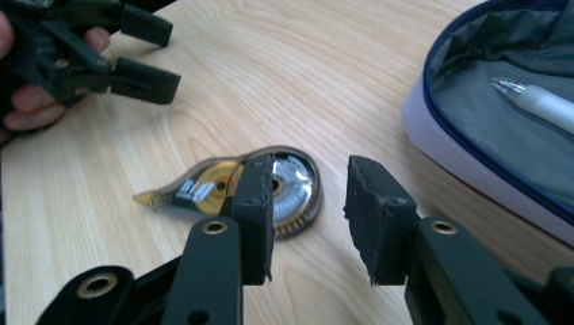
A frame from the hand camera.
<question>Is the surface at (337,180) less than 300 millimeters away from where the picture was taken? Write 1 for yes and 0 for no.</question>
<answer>1</answer>
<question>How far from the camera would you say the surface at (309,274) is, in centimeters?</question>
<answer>approximately 13.0 centimeters</answer>
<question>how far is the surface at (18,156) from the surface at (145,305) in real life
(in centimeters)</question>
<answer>approximately 24.2 centimeters</answer>
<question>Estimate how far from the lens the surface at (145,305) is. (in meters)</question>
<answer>approximately 0.062 meters</answer>
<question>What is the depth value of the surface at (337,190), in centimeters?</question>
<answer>approximately 15.1 centimeters</answer>
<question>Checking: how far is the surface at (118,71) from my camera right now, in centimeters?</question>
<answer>approximately 18.3 centimeters</answer>
